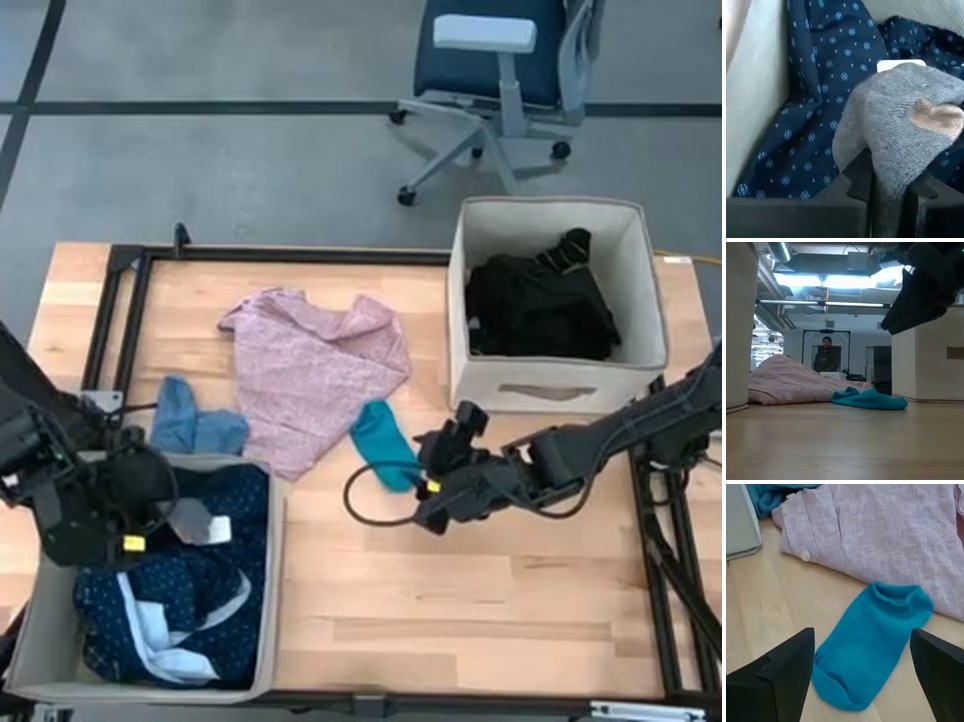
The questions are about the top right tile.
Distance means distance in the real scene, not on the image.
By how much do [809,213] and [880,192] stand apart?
0.046 meters

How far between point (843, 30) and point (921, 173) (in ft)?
0.393

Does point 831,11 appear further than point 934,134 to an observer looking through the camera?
Yes

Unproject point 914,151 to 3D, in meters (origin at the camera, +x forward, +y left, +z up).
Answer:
(0.073, -0.024, -0.011)

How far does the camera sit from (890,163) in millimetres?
74

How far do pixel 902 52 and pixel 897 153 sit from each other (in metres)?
0.141

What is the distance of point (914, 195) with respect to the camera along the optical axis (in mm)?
60

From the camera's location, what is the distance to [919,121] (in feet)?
0.256

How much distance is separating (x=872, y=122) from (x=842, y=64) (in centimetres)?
7.7

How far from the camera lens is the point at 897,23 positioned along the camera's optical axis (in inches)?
7.51

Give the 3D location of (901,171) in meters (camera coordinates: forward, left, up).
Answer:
(0.073, -0.020, -0.018)

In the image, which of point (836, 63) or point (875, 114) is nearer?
point (875, 114)

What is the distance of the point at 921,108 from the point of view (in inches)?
3.14

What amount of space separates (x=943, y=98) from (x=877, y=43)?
93mm

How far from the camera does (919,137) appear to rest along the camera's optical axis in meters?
0.075

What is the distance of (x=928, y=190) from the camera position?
61 millimetres

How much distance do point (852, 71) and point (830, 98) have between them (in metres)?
0.024

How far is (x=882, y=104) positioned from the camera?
8.3 cm

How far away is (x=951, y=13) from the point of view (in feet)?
0.558

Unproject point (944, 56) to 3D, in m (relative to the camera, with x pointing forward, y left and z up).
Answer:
(0.200, -0.094, 0.059)
